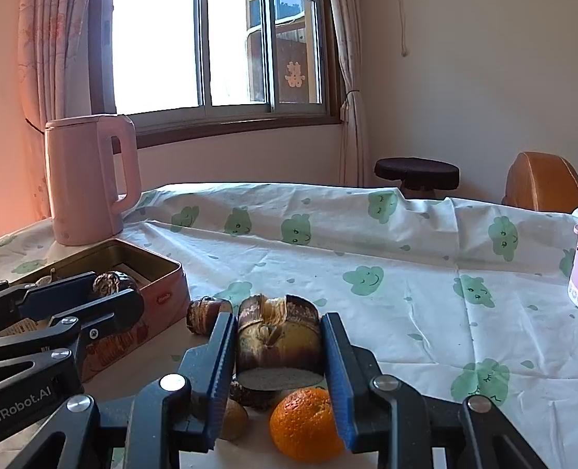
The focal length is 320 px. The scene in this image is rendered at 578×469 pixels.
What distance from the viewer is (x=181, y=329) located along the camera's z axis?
0.870 ft

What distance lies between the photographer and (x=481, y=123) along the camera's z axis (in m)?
1.94

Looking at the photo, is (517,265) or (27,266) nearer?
(517,265)

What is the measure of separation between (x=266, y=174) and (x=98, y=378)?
171.3cm

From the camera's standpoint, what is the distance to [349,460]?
14.5cm

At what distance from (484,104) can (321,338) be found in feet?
8.16

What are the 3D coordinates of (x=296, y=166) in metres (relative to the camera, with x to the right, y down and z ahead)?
(0.047, -0.444, 2.036)

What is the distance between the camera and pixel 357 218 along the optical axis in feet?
1.38

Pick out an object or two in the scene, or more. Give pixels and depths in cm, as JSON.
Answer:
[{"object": "large orange", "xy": [306, 424], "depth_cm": 14.2}, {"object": "brown small fruit", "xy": [236, 419], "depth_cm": 15.8}]

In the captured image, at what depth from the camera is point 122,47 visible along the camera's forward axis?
107.9 cm

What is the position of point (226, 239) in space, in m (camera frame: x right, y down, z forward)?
(-0.089, 0.007, 0.447)

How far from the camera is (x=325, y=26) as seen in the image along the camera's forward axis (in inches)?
79.82

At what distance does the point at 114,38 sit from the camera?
103.2cm

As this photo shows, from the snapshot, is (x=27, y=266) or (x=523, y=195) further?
(x=523, y=195)

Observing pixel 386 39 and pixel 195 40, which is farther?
pixel 386 39

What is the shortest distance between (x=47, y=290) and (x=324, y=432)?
0.549 ft

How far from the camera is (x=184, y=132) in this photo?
1.36 m

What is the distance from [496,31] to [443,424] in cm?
263.1
